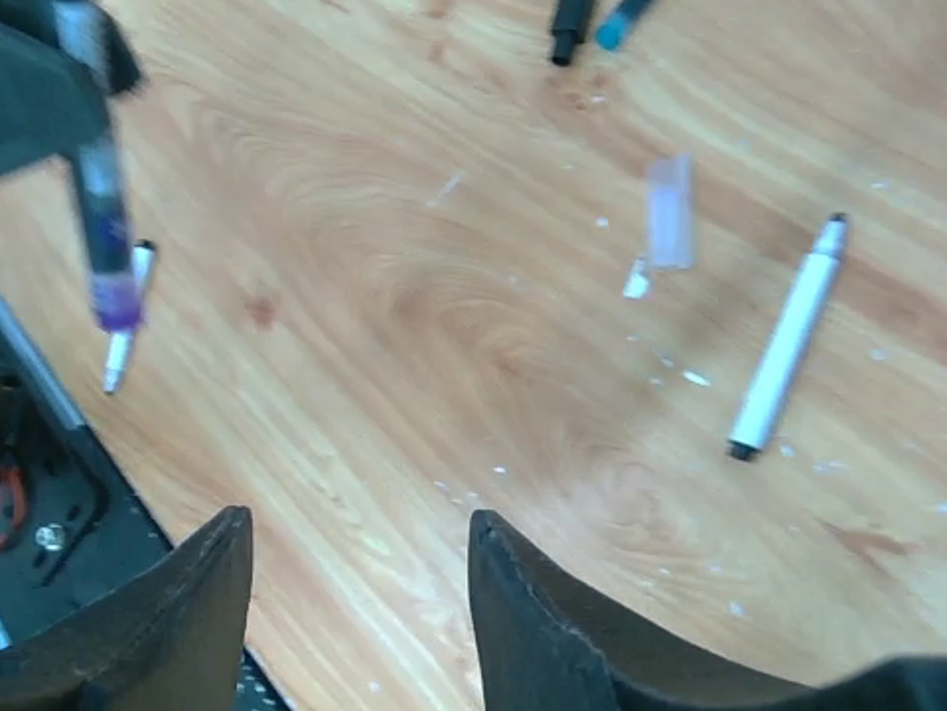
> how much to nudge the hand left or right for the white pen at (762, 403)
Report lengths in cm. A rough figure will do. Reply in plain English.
The left-right offset of the white pen at (762, 403) with respect to the end effector is 14 centimetres to the right.
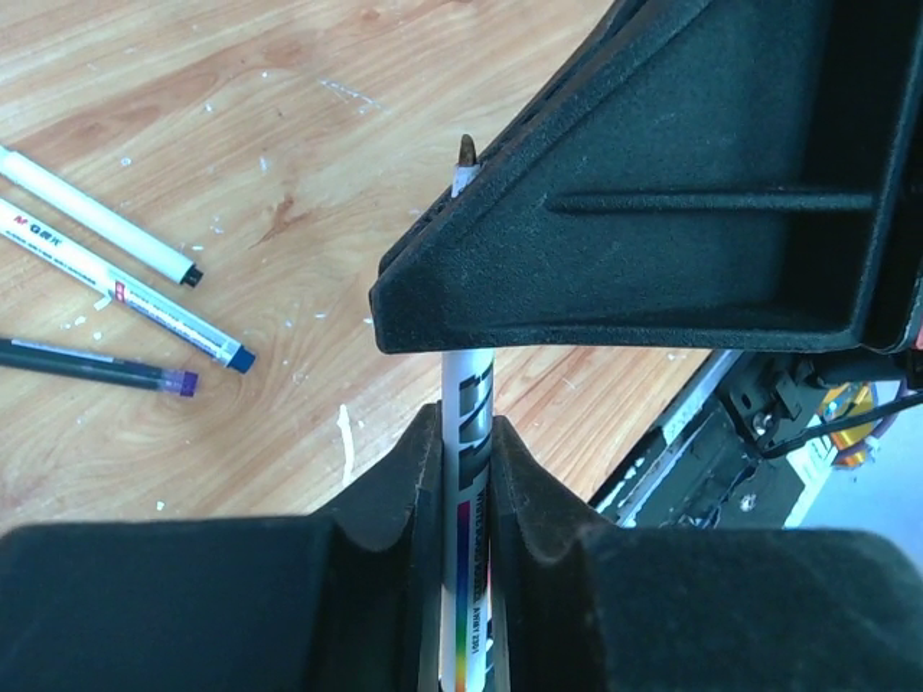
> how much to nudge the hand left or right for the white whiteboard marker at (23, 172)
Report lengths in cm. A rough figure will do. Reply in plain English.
The left-right offset of the white whiteboard marker at (23, 172) with respect to the end effector is 15 centimetres to the left.
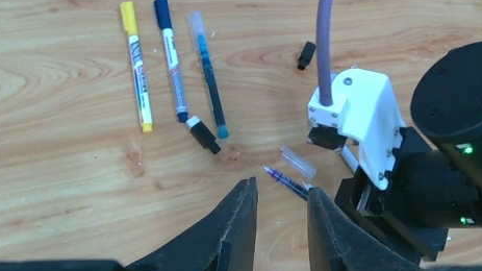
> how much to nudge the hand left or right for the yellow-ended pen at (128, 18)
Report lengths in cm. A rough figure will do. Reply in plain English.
The left-right offset of the yellow-ended pen at (128, 18) with respect to the end effector is 16 centimetres to the left.
